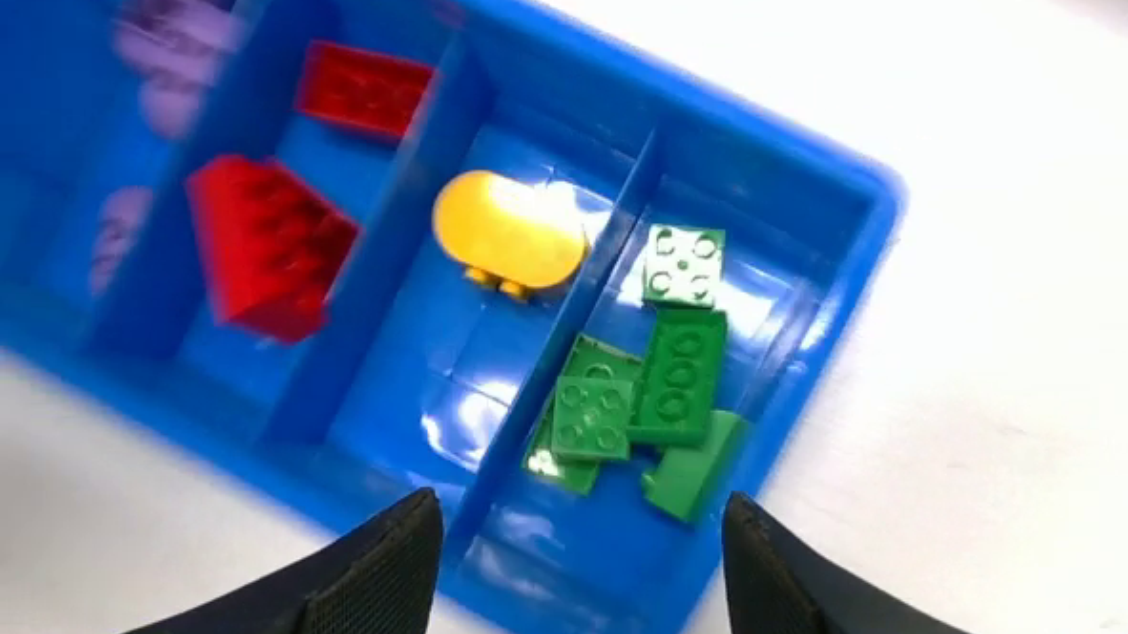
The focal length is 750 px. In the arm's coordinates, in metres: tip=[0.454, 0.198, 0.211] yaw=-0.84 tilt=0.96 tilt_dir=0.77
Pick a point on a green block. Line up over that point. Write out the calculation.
Green block: pixel (689, 472)
Going straight down, the gripper lands at: (624, 490)
Offset right in the picture ≈ 0.027 m
Offset up in the picture ≈ 0.008 m
Picture right, in the arm's axes = (cos(yaw), sin(yaw)) = (cos(-0.84), sin(-0.84)) = (0.667, -0.745)
Picture up, in the arm's axes = (-sin(yaw), cos(yaw)) = (0.745, 0.667)
Move = offset right * picture right + offset up * picture up = 0.027 * (0.667, -0.745) + 0.008 * (0.745, 0.667) = (0.024, -0.015) m
Goal = tip + move = (0.454, 0.198) + (0.024, -0.015) = (0.478, 0.183) m
Distance to move = sqrt(0.024^2 + (-0.015)^2) = 0.028 m
Lined up before moving (within 0.02 m)? 0.028 >= 0.02, so no
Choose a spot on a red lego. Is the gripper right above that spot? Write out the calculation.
Red lego: pixel (273, 241)
Going straight down, the gripper lands at: (624, 490)
Offset right in the picture ≈ -0.123 m
Offset up in the picture ≈ 0.090 m
Picture right, in the arm's axes = (cos(yaw), sin(yaw)) = (cos(-0.84), sin(-0.84)) = (0.667, -0.745)
Picture up, in the arm's axes = (-sin(yaw), cos(yaw)) = (0.745, 0.667)
Move = offset right * picture right + offset up * picture up = -0.123 * (0.667, -0.745) + 0.090 * (0.745, 0.667) = (-0.015, 0.152) m
Goal = tip + move = (0.454, 0.198) + (-0.015, 0.152) = (0.439, 0.350) m
Distance to move = sqrt((-0.015)^2 + 0.152^2) = 0.153 m
Lined up (within 0.02 m)? 0.153 >= 0.02, so no
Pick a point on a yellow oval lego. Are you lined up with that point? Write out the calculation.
Yellow oval lego: pixel (516, 233)
Going straight down, the gripper lands at: (624, 490)
Offset right in the picture ≈ -0.043 m
Offset up in the picture ≈ 0.105 m
Picture right, in the arm's axes = (cos(yaw), sin(yaw)) = (cos(-0.84), sin(-0.84)) = (0.667, -0.745)
Picture up, in the arm's axes = (-sin(yaw), cos(yaw)) = (0.745, 0.667)
Move = offset right * picture right + offset up * picture up = -0.043 * (0.667, -0.745) + 0.105 * (0.745, 0.667) = (0.050, 0.102) m
Goal = tip + move = (0.454, 0.198) + (0.050, 0.102) = (0.504, 0.300) m
Distance to move = sqrt(0.050^2 + 0.102^2) = 0.114 m
Lined up (within 0.02 m)? 0.114 >= 0.02, so no
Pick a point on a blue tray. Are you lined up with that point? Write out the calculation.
Blue tray: pixel (422, 386)
Going straight down, the gripper lands at: (624, 490)
Offset right in the picture ≈ -0.092 m
Offset up in the picture ≈ 0.047 m
Picture right, in the arm's axes = (cos(yaw), sin(yaw)) = (cos(-0.84), sin(-0.84)) = (0.667, -0.745)
Picture up, in the arm's axes = (-sin(yaw), cos(yaw)) = (0.745, 0.667)
Move = offset right * picture right + offset up * picture up = -0.092 * (0.667, -0.745) + 0.047 * (0.745, 0.667) = (-0.026, 0.100) m
Goal = tip + move = (0.454, 0.198) + (-0.026, 0.100) = (0.428, 0.298) m
Distance to move = sqrt((-0.026)^2 + 0.100^2) = 0.103 m
Lined up (within 0.02 m)? 0.103 >= 0.02, so no
